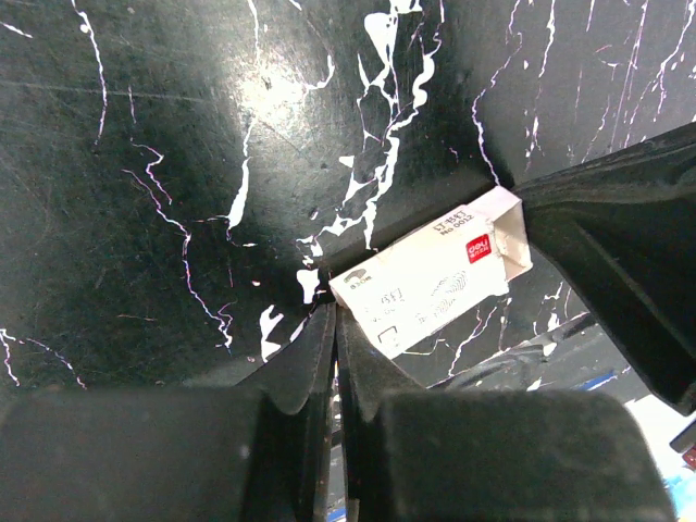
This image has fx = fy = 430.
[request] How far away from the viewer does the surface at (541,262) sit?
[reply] It's about 18.5 cm away.
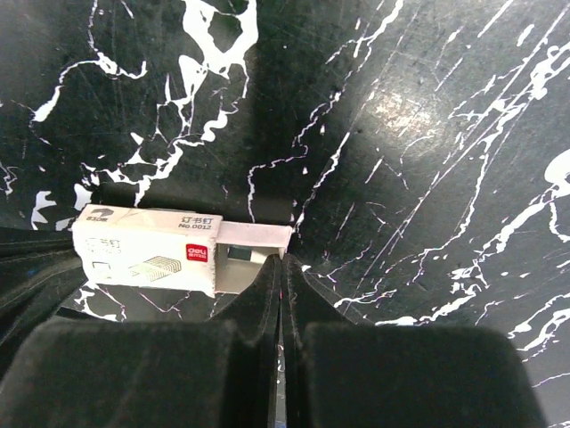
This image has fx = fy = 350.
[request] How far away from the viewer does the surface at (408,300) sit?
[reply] It's about 16.7 cm away.
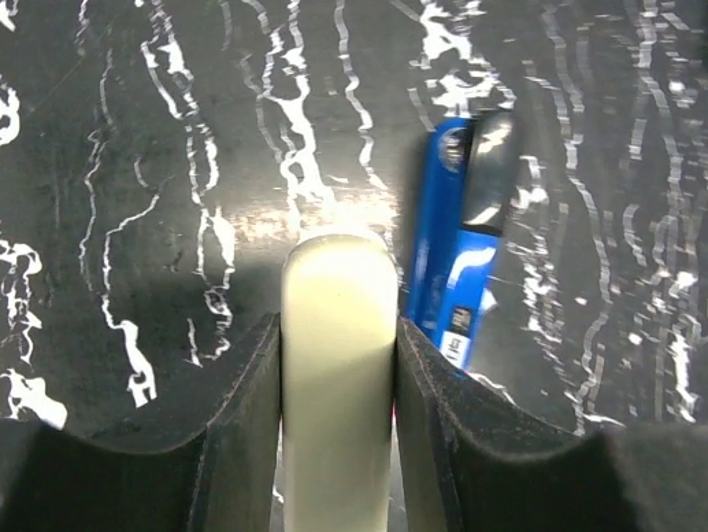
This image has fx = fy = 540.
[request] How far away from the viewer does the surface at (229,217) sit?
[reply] It's about 29.5 cm away.
